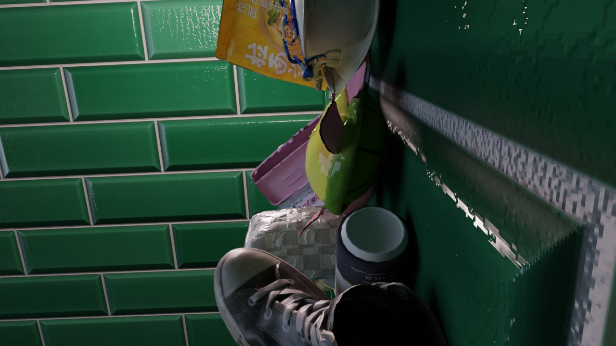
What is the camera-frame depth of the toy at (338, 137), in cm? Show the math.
Opposite edges: (364, 61), (299, 234)
Actual size parallel to the image plane: about 19.8 cm
Size in pixels = sqrt((364 - 299)^2 + (234 - 61)^2) = 185 px
Focal length: about 440 px
Distance = focal length * actual size / size in pixels = 440 * 19.8 / 185 = 47.1 cm
